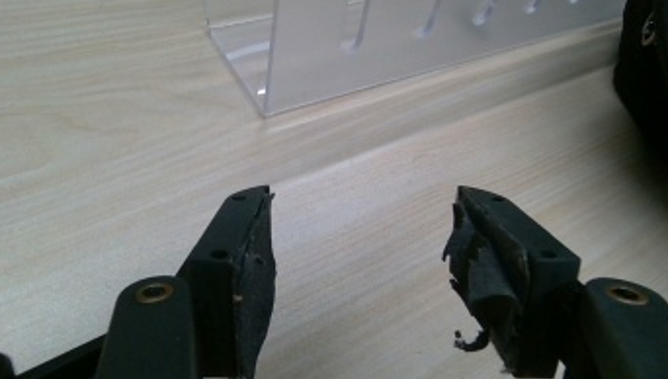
Along the camera's viewing axis, the point at column 413, row 143 is 0.198 meters out.
The segment joining the point at column 413, row 143 and the point at column 549, row 8 has a length of 0.124 meters.
Seen from the camera, the point at column 139, row 165 lies at a depth of 0.162 meters.
The distance from the camera to the point at column 565, row 168 is 0.210 meters.
For the point at column 522, row 129 versus the point at column 284, row 204, closer to the camera is the point at column 284, row 204.
Of the point at column 549, row 8 and the point at column 606, row 190, the camera is farther from the point at column 549, row 8.
